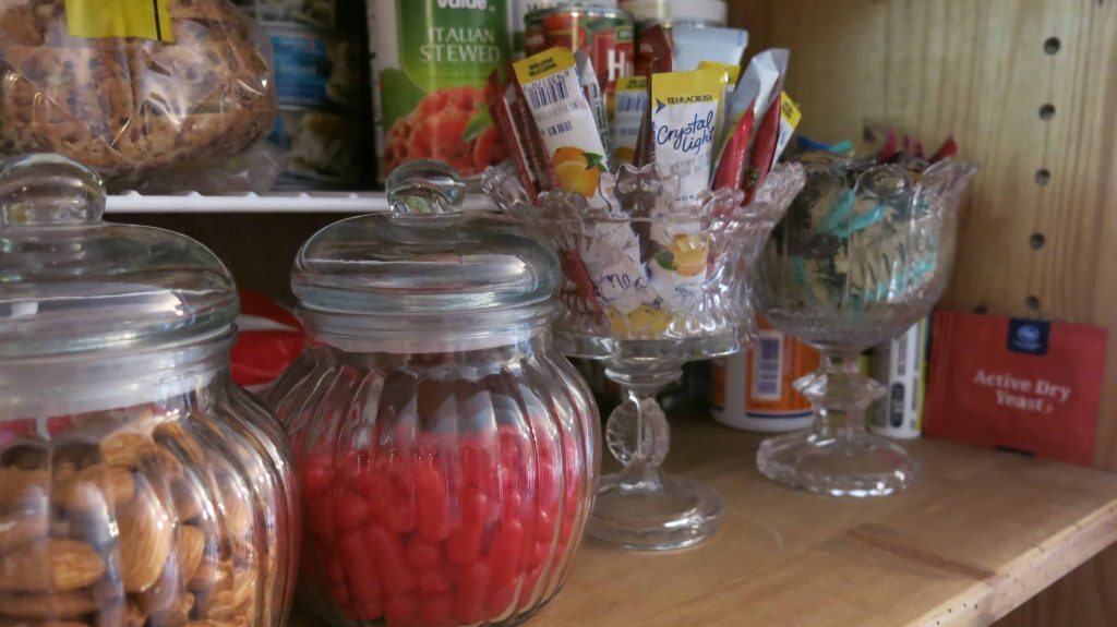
For a 6 cm opening, is the drink mix packet near (564, 122) narrow enough? (yes/no)
yes
So how long's the glass compote dish near (651, 320) in centimeters? No need to be exact.
The span of the glass compote dish near (651, 320) along its longest direction is 16 cm.
Can I get the width of the red yeast packet near (1016, 385) in centimeters? No need to be exact.
The estimated width of the red yeast packet near (1016, 385) is 9 cm.
Let me know the length of the clear glass lid near (425, 266). Answer in centimeters. No need to be exact.
The span of the clear glass lid near (425, 266) along its longest direction is 9 cm.
